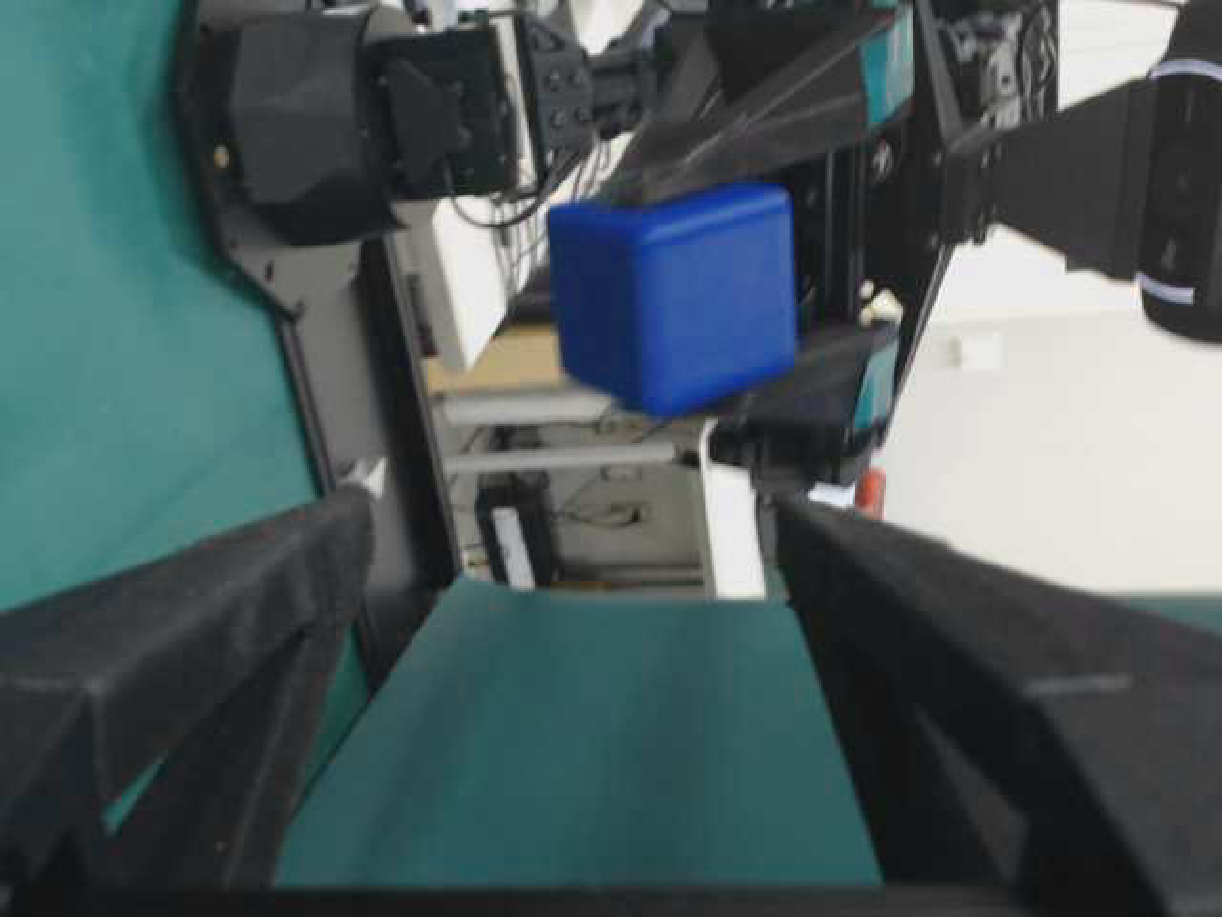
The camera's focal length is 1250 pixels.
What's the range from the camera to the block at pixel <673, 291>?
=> ~0.255 meters.
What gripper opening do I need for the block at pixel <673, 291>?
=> ~0.054 meters.
